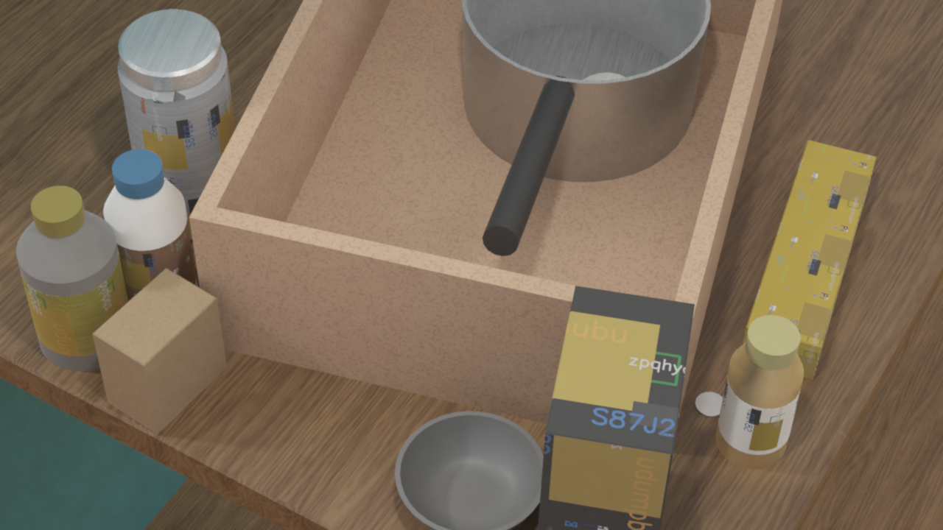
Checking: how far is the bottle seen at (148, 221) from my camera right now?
The bottle seen at (148, 221) lies at roughly 1.11 meters from the camera.
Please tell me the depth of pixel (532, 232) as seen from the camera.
Pixel (532, 232) appears at a camera distance of 1.22 meters.
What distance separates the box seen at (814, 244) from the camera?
Looking through the camera, the box seen at (814, 244) is about 1.18 meters away.
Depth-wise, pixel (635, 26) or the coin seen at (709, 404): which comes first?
For pixel (635, 26) versus the coin seen at (709, 404), closer to the camera is the coin seen at (709, 404).
